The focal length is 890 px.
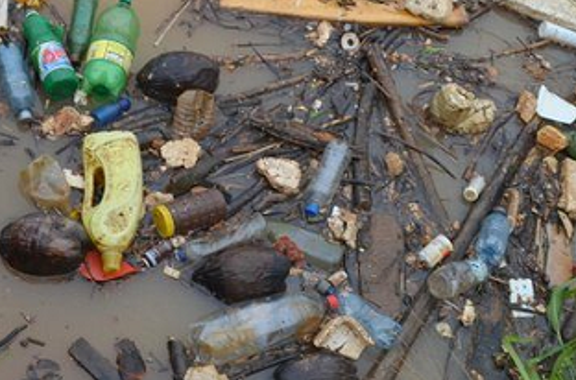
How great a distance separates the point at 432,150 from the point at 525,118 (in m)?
0.53

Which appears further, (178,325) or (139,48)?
(139,48)

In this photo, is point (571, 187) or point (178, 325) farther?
point (571, 187)

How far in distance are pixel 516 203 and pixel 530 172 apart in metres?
0.23

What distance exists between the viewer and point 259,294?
371 centimetres

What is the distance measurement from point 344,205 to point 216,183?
0.60 metres

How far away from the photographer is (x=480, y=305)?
4089mm

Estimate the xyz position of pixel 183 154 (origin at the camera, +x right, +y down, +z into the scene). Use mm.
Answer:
(-468, -161, 3971)

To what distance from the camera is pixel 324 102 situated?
14.5 feet

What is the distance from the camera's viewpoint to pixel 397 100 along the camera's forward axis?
4.48 m

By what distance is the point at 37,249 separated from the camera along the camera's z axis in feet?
11.2

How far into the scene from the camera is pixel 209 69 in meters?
4.11

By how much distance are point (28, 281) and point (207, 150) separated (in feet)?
3.42

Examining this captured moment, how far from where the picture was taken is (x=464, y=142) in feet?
14.9

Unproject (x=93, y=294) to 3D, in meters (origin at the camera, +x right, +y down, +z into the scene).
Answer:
(-0.79, 0.43, 3.59)

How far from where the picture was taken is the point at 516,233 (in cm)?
432

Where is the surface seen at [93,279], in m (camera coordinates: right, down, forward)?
(-0.79, 0.37, 3.59)

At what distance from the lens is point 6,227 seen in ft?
11.5

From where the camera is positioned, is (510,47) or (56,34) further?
(510,47)

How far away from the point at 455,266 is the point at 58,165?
1782 millimetres

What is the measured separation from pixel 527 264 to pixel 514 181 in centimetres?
43
